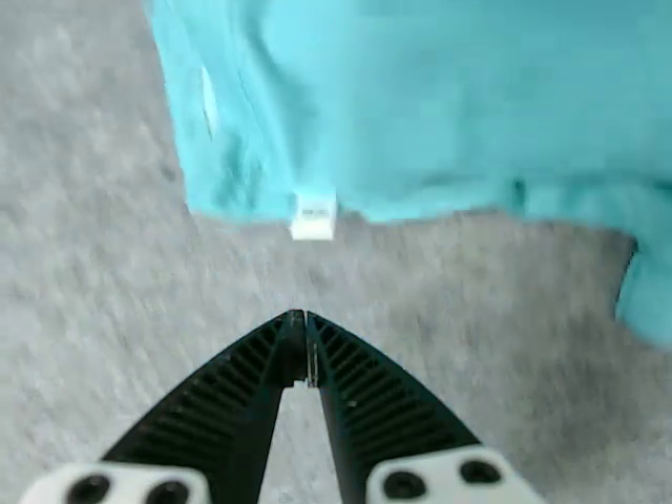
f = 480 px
* **distance from camera to the spot at pixel (x=403, y=69):** 15.2 cm
* **camera-to-spot at pixel (x=438, y=463) distance:** 7.6 cm
* **front-most of the spot at pixel (x=552, y=423), the spot at pixel (x=231, y=422):** the spot at pixel (x=231, y=422)
* **distance from the spot at pixel (x=23, y=141) to the spot at pixel (x=403, y=69):** 14.0 cm
